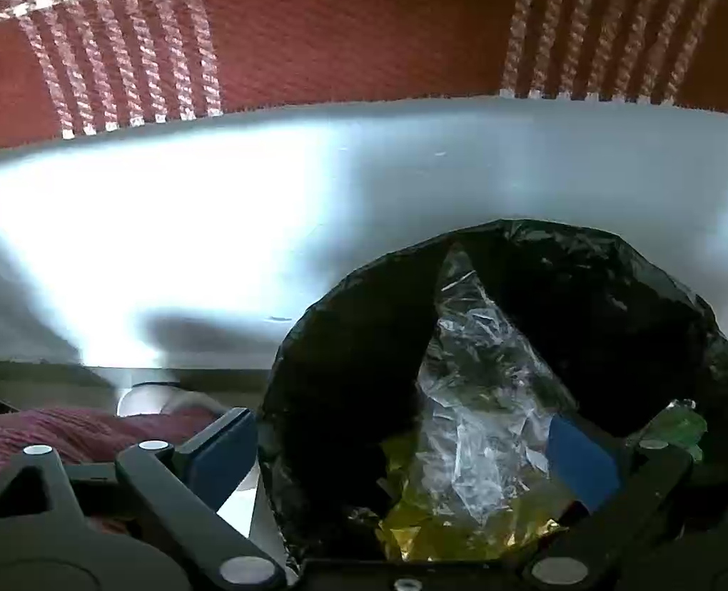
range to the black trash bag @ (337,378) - 13.2 in.
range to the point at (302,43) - 7.6 in.
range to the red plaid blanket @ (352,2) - 7.0 in.
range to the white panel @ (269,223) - 15.6 in.
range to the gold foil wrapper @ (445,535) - 12.6 in.
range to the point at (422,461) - 12.9 in.
